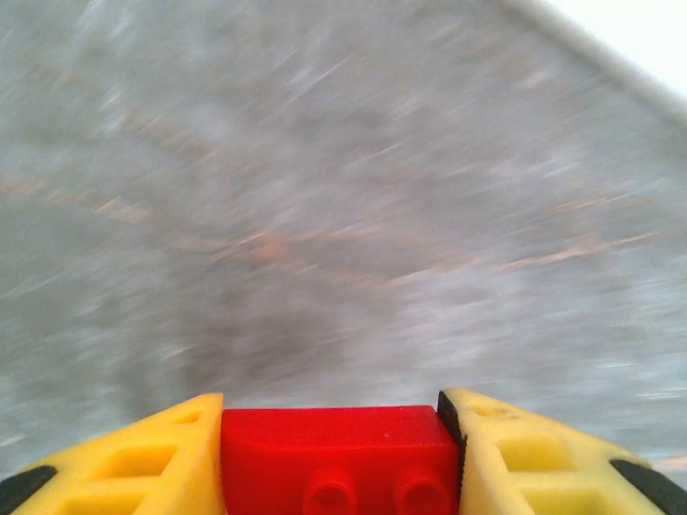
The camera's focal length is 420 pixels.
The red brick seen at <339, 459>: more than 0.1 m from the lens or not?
No
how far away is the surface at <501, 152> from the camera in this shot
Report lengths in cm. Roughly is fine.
16
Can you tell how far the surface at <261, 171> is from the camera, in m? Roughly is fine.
0.14
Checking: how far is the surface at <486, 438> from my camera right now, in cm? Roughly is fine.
7
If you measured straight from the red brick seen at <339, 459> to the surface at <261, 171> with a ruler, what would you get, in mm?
93
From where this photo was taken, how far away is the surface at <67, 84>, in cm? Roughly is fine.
12
